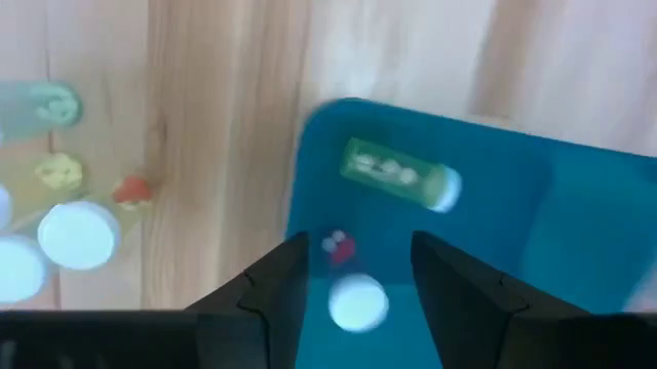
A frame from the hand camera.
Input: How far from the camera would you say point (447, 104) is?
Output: Roughly 197 mm
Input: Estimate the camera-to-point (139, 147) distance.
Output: Roughly 178 mm
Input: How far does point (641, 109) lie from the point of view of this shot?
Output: Roughly 219 mm
